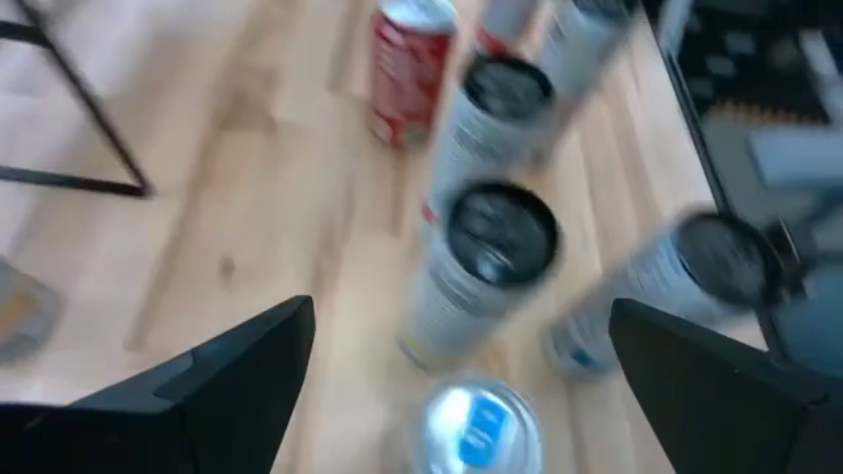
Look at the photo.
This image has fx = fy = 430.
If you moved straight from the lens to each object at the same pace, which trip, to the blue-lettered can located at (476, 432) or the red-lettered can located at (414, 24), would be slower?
the red-lettered can

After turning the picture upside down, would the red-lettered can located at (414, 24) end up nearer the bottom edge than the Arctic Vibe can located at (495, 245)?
yes

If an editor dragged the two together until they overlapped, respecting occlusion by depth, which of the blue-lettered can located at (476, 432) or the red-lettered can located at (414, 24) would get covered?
the red-lettered can

